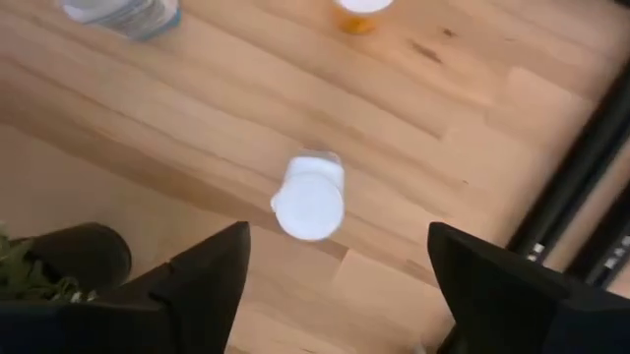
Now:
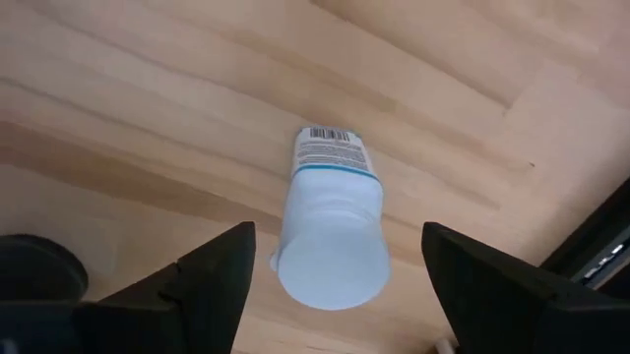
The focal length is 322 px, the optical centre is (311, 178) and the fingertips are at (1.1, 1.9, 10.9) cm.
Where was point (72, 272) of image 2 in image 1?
[123, 254]
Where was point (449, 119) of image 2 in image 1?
[400, 146]
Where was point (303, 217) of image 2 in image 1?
[291, 178]
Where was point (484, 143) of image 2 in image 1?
[426, 163]
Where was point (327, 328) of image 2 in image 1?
[319, 329]
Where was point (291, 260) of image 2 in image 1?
[284, 202]
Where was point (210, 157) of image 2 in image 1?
[235, 168]
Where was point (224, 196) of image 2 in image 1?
[241, 197]
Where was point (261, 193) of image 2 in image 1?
[267, 196]
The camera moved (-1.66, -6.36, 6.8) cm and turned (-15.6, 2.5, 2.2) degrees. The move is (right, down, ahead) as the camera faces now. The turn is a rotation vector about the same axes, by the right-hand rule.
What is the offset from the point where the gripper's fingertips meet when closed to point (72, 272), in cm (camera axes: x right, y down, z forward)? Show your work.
Same point in image 1: (123, 254)
Lens distortion: small
Without the rotation = (123, 254) rotated by (15.6, -2.5, -2.2) degrees = (111, 173)
Shift in y = 173 − 272 = -99 px
Pixels from centre = 173 − 178 = -5 px
Depth = (focal length × move down − pixels from centre × move ahead) / shift = (322 × (-6.36) − (-5) × 6.8) / (-99) = (-2047.92 − (-34)) / (-99) = -2013.92 / (-99) = 20.3 cm
Right of the camera ≈ -15.3 cm
Down from the camera ≈ 6.1 cm
From the fingertips = (right, down, depth) − fingertips = (-15.3, 6.1, 20.3) − (1.1, 1.9, 10.9) = (-16.4, 4.2, 9.4) cm
Would the fingertips close on that exact spot? no
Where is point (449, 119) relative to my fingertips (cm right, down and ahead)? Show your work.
Same point in image 1: (400, 146)
Lens distortion: small
Without the rotation = (400, 146) rotated by (15.6, -2.5, -2.2) degrees = (387, 50)
Shift in y = 50 − 119 = -69 px
Pixels from centre = 50 − 178 = -128 px
Depth = (focal length × move down − pixels from centre × move ahead) / shift = (322 × (-6.36) − (-128) × 6.8) / (-69) = (-2047.92 − (-870.4)) / (-69) = -1177.52 / (-69) = 17.1 cm
Right of the camera = (x − centre x) × depth / focal length = (449 − 311) × 17.1 / 322 = 7.3 cm
Down from the camera = (y − centre y) × depth / focal length = (119 − 178) × 17.1 / 322 = -3.1 cm
From the fingertips = (right, down, depth) − fingertips = (7.3, -3.1, 17.1) − (1.1, 1.9, 10.9) = (6.2, -5.0, 6.2) cm
Would the fingertips close on that exact spot? no
